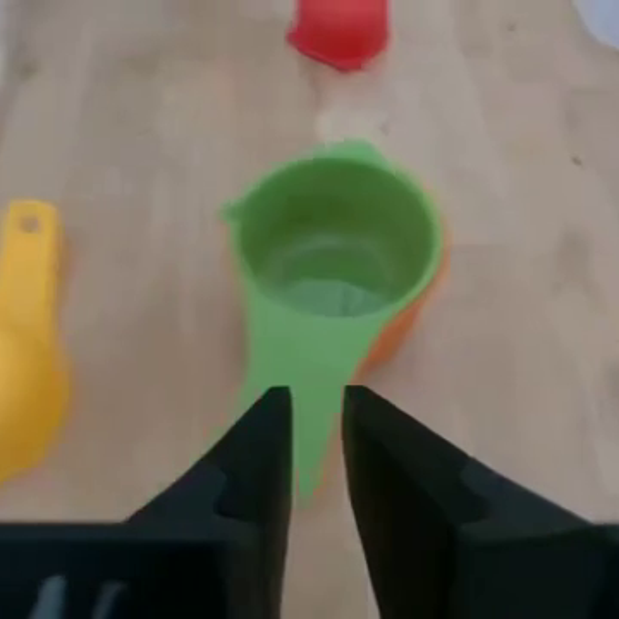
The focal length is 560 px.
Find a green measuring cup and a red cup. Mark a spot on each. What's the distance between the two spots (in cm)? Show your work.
Green measuring cup: pixel (339, 246), depth ≈ 24.9 cm
Red cup: pixel (339, 28), depth ≈ 31.7 cm
Gap in the image plane ≈ 13.3 cm
Depth gap = 31.7 - 24.9 = 6.8 cm
Straight-line distance = sqrt(gap in the image plane^2 + depth gap^2) = sqrt(13.3^2 + 6.8^2) = 14.9 cm
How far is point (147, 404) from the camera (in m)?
0.236
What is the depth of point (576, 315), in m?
0.242
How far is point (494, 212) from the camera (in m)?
0.272
